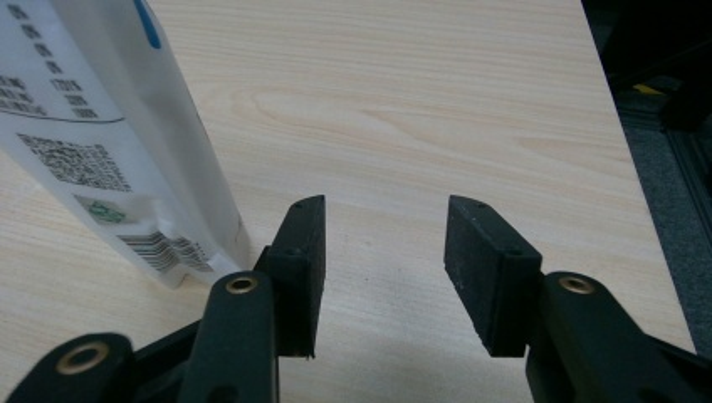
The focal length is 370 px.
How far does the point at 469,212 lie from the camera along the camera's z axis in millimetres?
90

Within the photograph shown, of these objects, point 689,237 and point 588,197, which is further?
point 689,237

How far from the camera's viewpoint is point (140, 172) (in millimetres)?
83

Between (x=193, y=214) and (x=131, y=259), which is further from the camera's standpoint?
(x=131, y=259)

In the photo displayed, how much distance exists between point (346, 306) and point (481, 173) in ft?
0.315

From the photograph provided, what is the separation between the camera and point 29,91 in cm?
6.8

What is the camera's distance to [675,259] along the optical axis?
2.928ft

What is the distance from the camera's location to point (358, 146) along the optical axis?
197 millimetres

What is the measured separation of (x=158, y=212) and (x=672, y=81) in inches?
67.36

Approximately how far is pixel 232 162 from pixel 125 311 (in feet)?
0.278

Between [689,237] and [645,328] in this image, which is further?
[689,237]

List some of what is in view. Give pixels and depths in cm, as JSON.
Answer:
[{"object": "pouch", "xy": [108, 136], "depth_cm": 7.5}]

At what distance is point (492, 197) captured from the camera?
0.175 meters

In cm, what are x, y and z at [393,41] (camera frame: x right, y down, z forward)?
(2.8, -11.7, 26.6)

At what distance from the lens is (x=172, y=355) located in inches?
2.54

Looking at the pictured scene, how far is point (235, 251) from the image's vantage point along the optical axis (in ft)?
0.434

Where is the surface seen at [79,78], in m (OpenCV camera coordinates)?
(-0.049, -0.022, 0.064)

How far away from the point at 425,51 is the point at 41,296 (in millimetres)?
253
